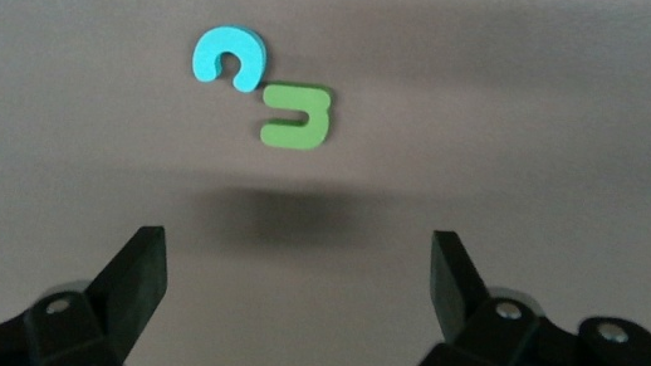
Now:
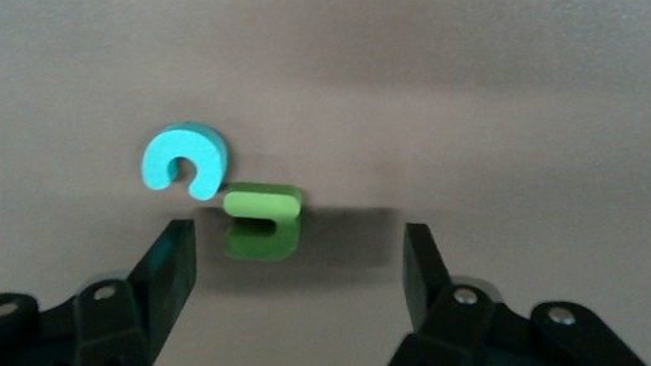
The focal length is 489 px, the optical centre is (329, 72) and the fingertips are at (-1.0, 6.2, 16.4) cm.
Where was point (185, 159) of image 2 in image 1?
[231, 54]
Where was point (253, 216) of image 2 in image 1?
[288, 108]
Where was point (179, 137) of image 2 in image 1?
[225, 34]
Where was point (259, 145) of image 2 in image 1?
[295, 47]
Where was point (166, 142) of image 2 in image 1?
[214, 38]
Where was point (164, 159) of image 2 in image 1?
[212, 53]
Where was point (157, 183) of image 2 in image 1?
[206, 75]
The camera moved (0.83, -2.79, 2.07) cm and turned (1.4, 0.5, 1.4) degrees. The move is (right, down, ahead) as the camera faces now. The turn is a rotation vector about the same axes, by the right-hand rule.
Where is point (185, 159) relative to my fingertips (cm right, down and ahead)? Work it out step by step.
Match in image 1: (231, 54)
Lens distortion: small
Without the rotation = (231, 54) rotated by (-1.4, -0.5, -1.4) degrees = (226, 68)
Disparity in y = 68 − 159 = -91 px
Pixels from centre = 68 − 72 = -4 px
Depth = (focal length × move down − pixels from centre × move ahead) ÷ disparity = (489 × (-2.79) − (-4) × 2.07) ÷ (-91) = (-1364.31 − (-8.28)) ÷ (-91) = -1356.03 ÷ (-91) = 14.9 cm
Right of the camera = (x − centre x) × depth ÷ focal length = (185 − 329) × 14.9 ÷ 489 = -4.4 cm
Down from the camera = (y − centre y) × depth ÷ focal length = (159 − 72) × 14.9 ÷ 489 = 2.7 cm
From the fingertips = (right, down, depth) − fingertips = (-4.4, 2.7, 14.9) − (-1.0, 6.2, 16.4) = (-3.4, -3.5, -1.5) cm
If I closed now, would that point be between the fingertips? no
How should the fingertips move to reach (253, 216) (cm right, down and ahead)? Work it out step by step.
Match in image 1: (288, 108)
Lens distortion: small
Without the rotation = (288, 108) rotated by (-1.4, -0.5, -1.4) degrees = (285, 121)
Disparity in y = 121 − 216 = -95 px
Pixels from centre = 121 − 72 = 49 px
Depth = (focal length × move down − pixels from centre × move ahead) ÷ disparity = (489 × (-2.79) − 49 × 2.07) ÷ (-95) = (-1364.31 − 101.43) ÷ (-95) = -1465.74 ÷ (-95) = 15.4 cm
Right of the camera = (x − centre x) × depth ÷ focal length = (253 − 329) × 15.4 ÷ 489 = -2.4 cm
Down from the camera = (y − centre y) × depth ÷ focal length = (216 − 72) × 15.4 ÷ 489 = 4.5 cm
From the fingertips = (right, down, depth) − fingertips = (-2.4, 4.5, 15.4) − (-1.0, 6.2, 16.4) = (-1.4, -1.7, -1.0) cm
If I closed now, would that point be between the fingertips? maybe
